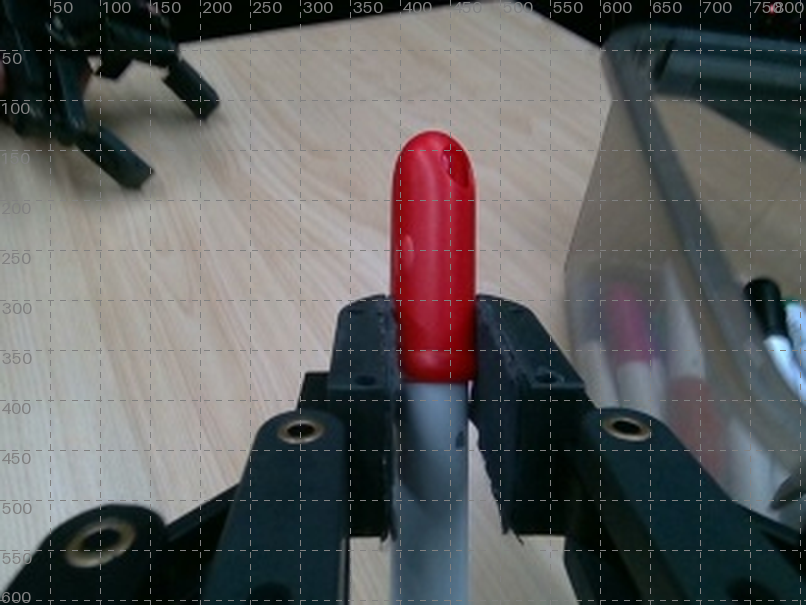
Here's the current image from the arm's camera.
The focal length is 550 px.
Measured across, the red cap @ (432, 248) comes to 1.6 cm.
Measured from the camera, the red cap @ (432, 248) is 10.2 cm away.
